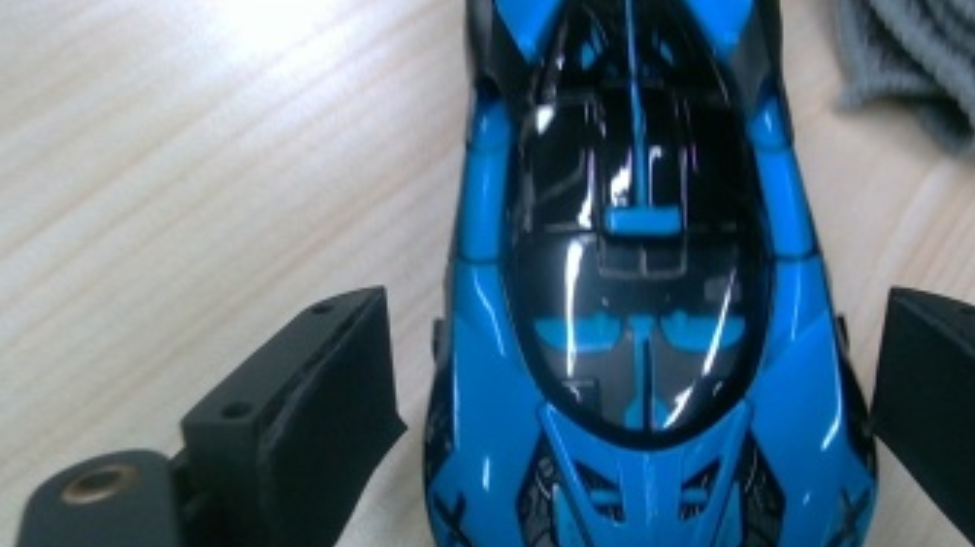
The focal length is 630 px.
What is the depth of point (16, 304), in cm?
12.9
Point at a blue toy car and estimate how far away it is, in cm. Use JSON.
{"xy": [650, 449], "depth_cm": 9.4}
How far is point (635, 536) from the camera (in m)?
0.091
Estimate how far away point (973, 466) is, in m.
0.074
